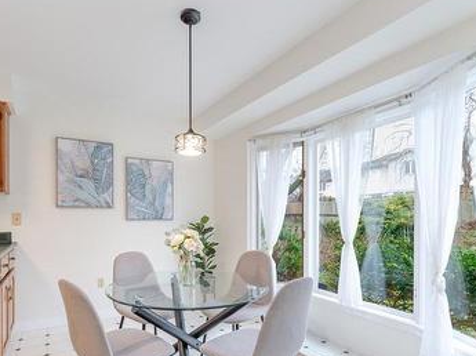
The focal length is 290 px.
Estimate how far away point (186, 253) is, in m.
1.998
